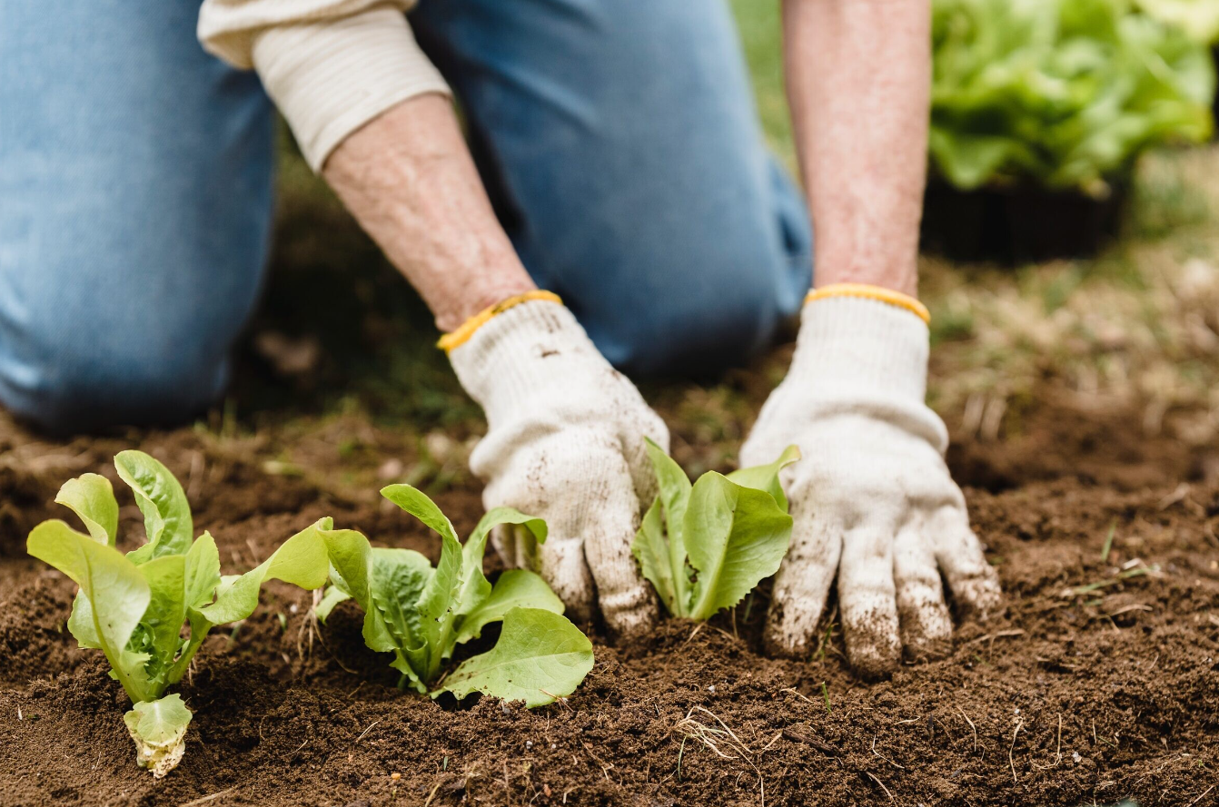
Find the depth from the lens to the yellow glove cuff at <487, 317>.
29.6 in
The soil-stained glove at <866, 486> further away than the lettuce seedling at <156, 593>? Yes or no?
yes
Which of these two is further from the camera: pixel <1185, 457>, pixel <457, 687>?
pixel <1185, 457>
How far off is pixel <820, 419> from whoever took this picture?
29.5 in
